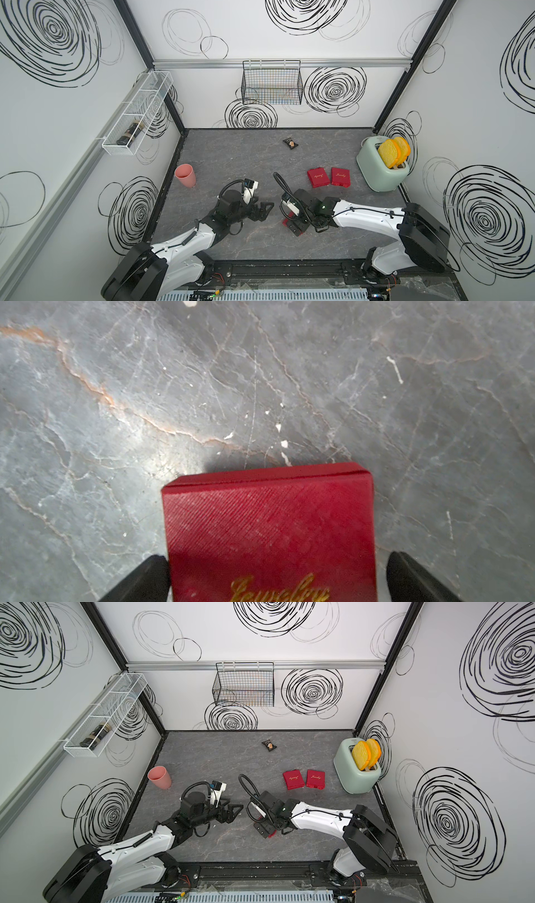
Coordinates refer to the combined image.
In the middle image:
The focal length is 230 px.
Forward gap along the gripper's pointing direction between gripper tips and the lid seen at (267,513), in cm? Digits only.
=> 0.6
